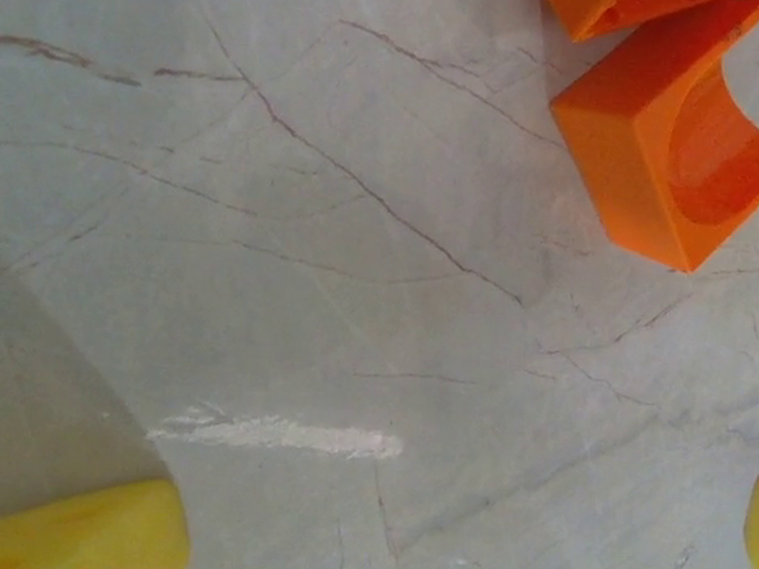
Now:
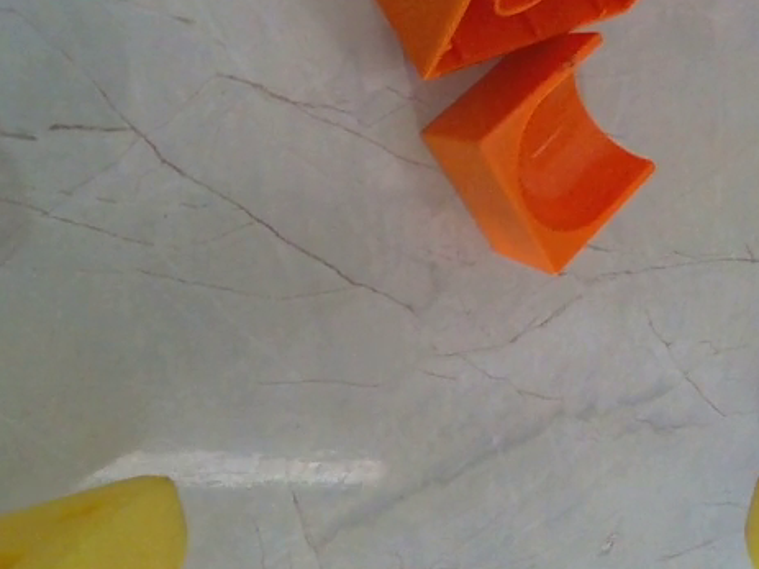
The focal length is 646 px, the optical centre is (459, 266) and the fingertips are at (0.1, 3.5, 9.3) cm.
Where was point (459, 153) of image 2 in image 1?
[596, 128]
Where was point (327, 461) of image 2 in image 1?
[417, 461]
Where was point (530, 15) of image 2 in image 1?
out of view
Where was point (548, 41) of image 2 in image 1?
[704, 6]
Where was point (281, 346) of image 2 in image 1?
[381, 335]
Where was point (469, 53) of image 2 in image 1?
[626, 12]
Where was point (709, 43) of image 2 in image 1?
out of view
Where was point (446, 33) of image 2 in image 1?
out of view
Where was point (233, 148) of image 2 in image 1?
[351, 108]
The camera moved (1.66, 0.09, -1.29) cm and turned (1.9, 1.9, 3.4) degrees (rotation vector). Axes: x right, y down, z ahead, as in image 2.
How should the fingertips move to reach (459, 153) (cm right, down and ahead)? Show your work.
Match in image 1: (596, 128)
Lens distortion: small
With the camera's turn undone = (596, 128) rotated by (-1.9, -1.9, -3.4) degrees = (565, 144)
Disparity in x = 565 - 459 = 106 px
Pixels from centre = 565 - 459 = 106 px
Depth = (focal length · move right - pixels from centre · move ahead) / disparity = (646 · 1.66 - 106 · (-1.29)) / 106 = (1072.36 - (-136.74)) / 106 = 1209.1 / 106 = 11.4 cm
Right of the camera = (x - centre x) · depth / focal length = (459 - 459) · 11.4 / 646 = 0.0 cm
Down from the camera = (y - centre y) · depth / focal length = (153 - 266) · 11.4 / 646 = -2.0 cm
From the fingertips = (right, down, depth) - fingertips = (0.0, -2.0, 11.4) - (0.1, 3.5, 9.3) = (-0.1, -5.5, 2.1) cm
Between the fingers? no
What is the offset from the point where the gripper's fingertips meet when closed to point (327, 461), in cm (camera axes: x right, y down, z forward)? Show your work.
Match in image 1: (417, 461)
Lens distortion: small
With the camera's turn undone = (417, 461) rotated by (-1.9, -1.9, -3.4) degrees = (407, 488)
Disparity in x = 407 - 327 = 80 px
Pixels from centre = 407 - 459 = -52 px
Depth = (focal length · move right - pixels from centre · move ahead) / disparity = (646 · 1.66 - (-52) · (-1.29)) / 80 = (1072.36 - 67.08) / 80 = 1005.28 / 80 = 12.6 cm
Right of the camera = (x - centre x) · depth / focal length = (327 - 459) · 12.6 / 646 = -2.6 cm
Down from the camera = (y - centre y) · depth / focal length = (461 - 266) · 12.6 / 646 = 3.8 cm
From the fingertips = (right, down, depth) - fingertips = (-2.6, 3.8, 12.6) - (0.1, 3.5, 9.3) = (-2.7, 0.3, 3.3) cm
Between the fingers? no
